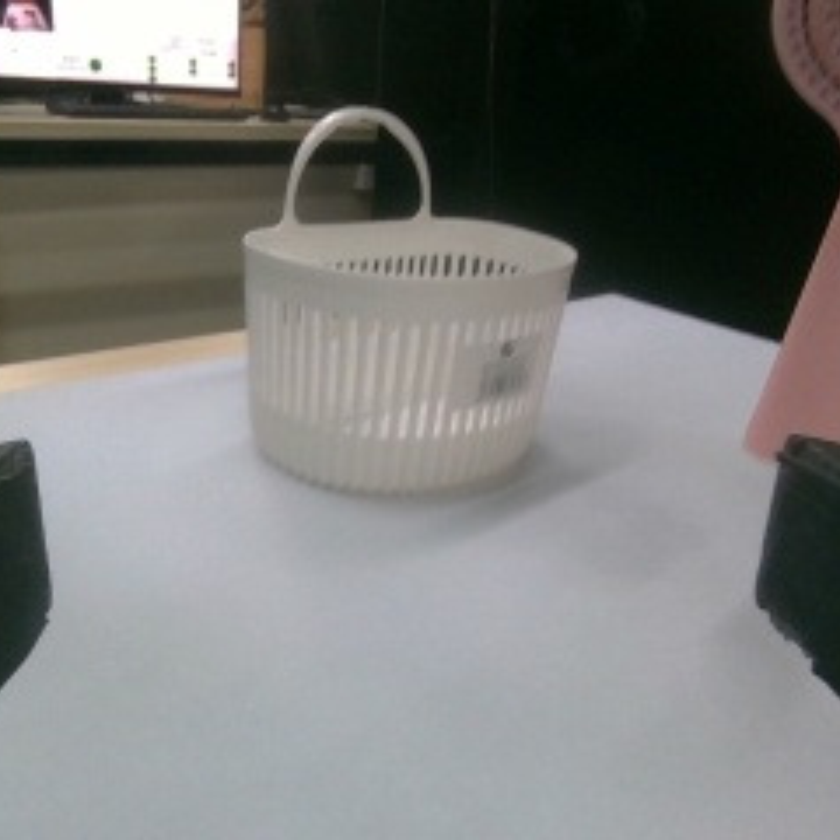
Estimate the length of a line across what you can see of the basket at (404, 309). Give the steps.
True size ≈ 14.2 cm
Edges: (245, 273), (555, 344)
Size in pixels = √((555 − 245)² + (344 − 273)²) = 318 px
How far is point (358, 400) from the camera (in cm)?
31.4
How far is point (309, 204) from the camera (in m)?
1.71
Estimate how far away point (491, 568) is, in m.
0.29
